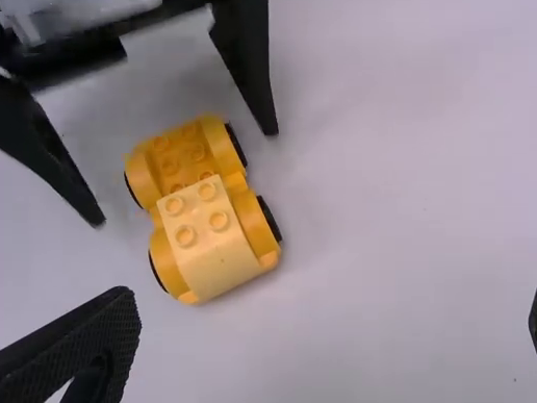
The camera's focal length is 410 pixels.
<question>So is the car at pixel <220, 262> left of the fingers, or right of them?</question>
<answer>left</answer>
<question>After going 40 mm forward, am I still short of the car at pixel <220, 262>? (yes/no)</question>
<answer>yes</answer>
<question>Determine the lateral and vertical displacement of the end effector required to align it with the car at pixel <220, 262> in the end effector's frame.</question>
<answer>52 mm to the left; 53 mm down</answer>
